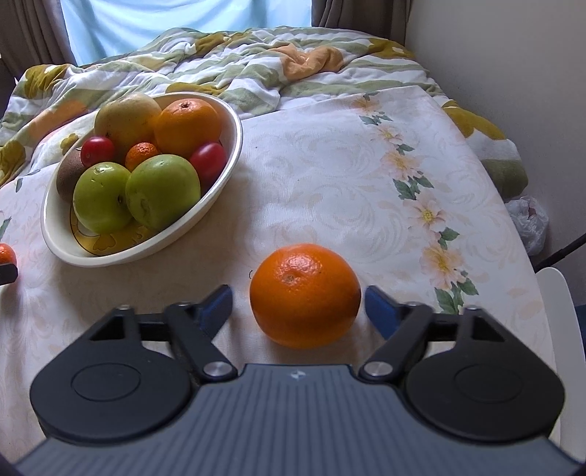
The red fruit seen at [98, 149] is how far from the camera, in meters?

0.167

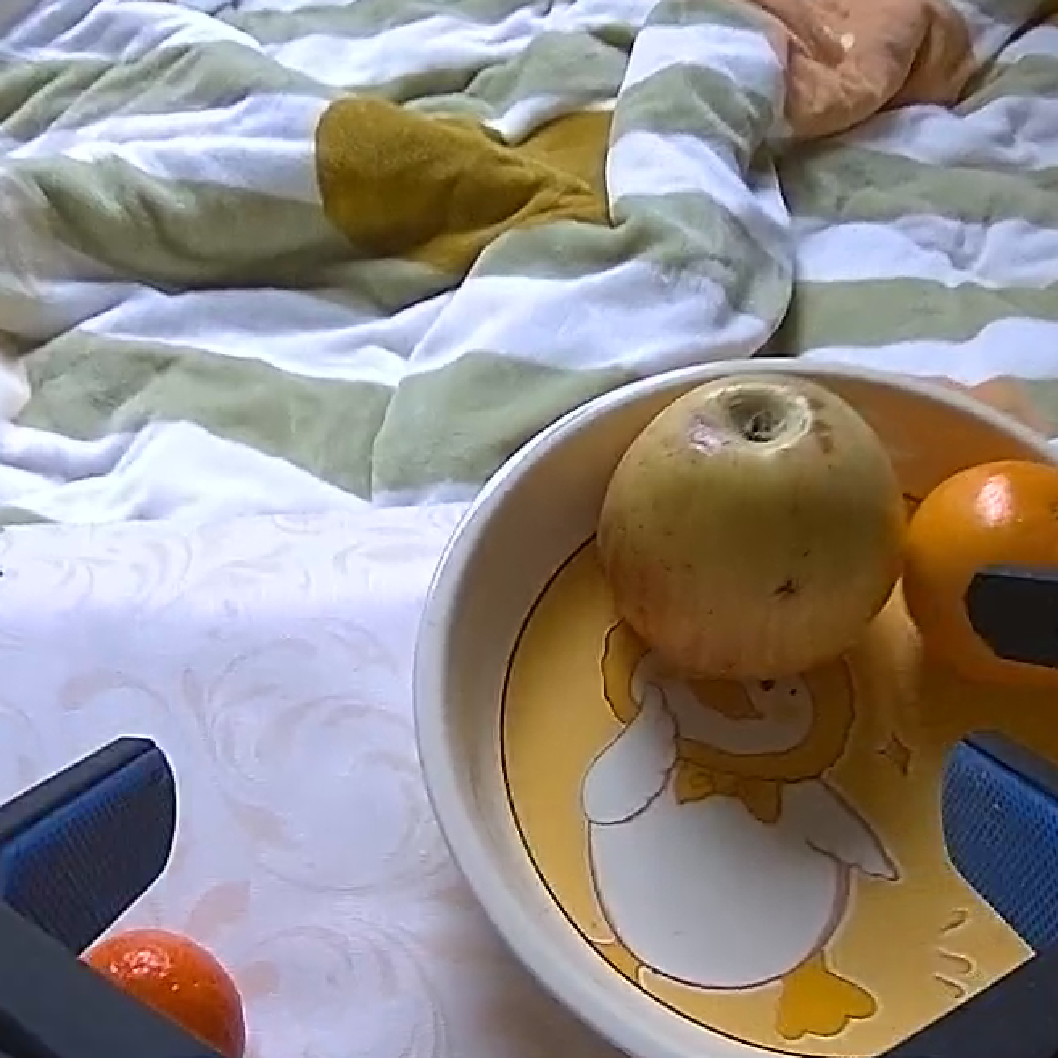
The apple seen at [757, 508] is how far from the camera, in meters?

0.255

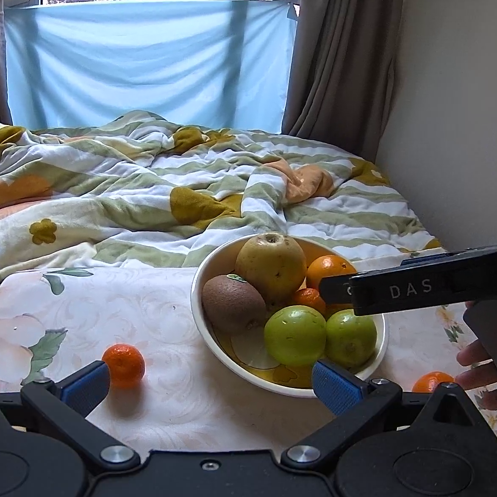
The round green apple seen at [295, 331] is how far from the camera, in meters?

0.247

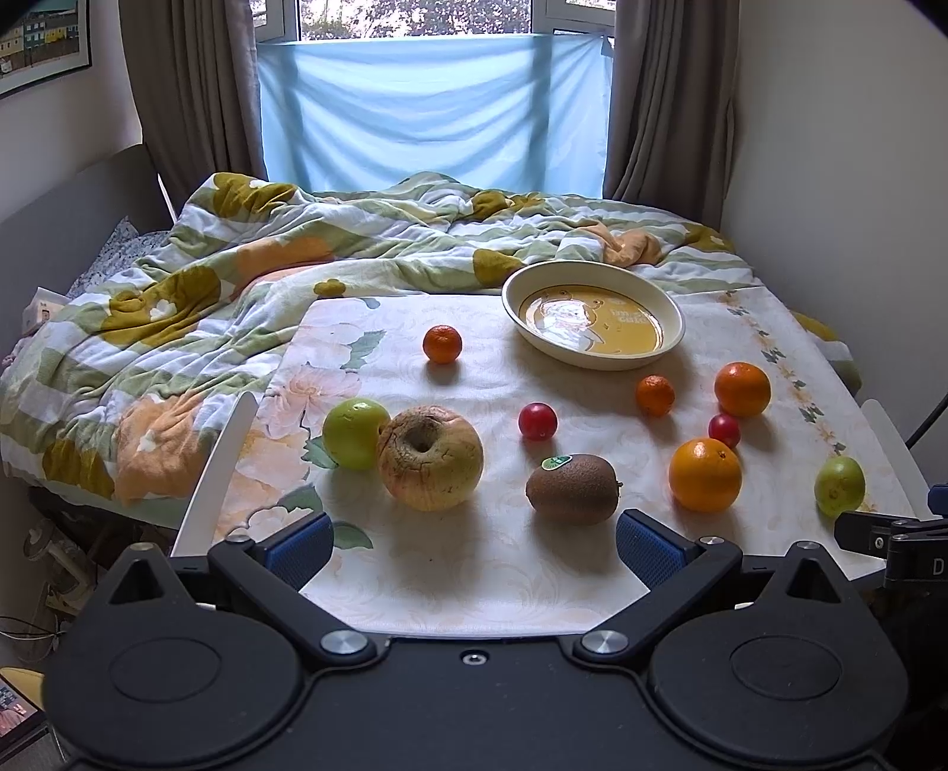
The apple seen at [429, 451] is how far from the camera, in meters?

0.278

